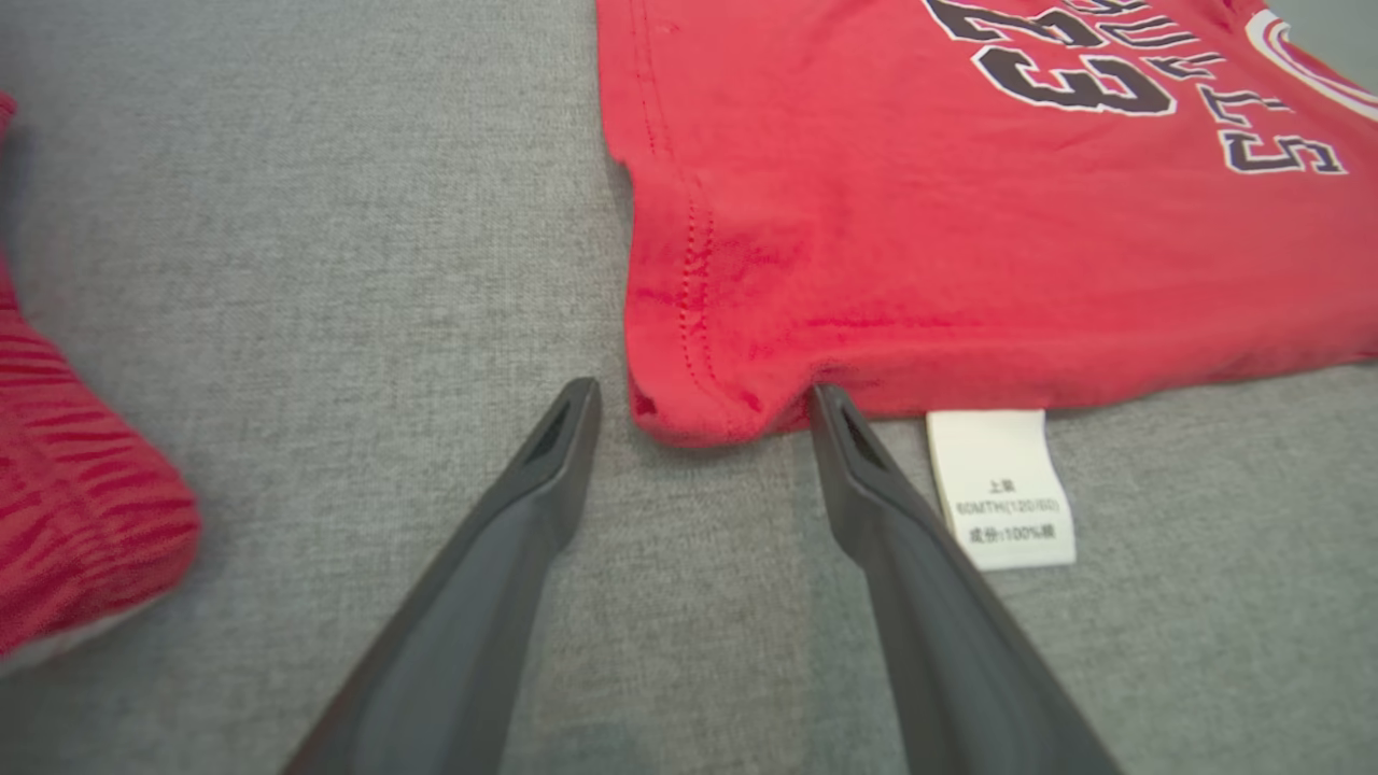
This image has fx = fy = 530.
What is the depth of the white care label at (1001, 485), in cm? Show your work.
Real size ≈ 3.2 cm
Endpoints: (992, 410), (1011, 569)
Size in the image = √((1011 - 992)² + (569 - 410)²) = 160 px
Distance = focal length × real size / size in the image = 530 × 3.2 / 160 = 10.6 cm
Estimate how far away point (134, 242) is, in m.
0.11
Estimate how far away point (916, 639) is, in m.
0.06
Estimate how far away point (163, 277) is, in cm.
10.6
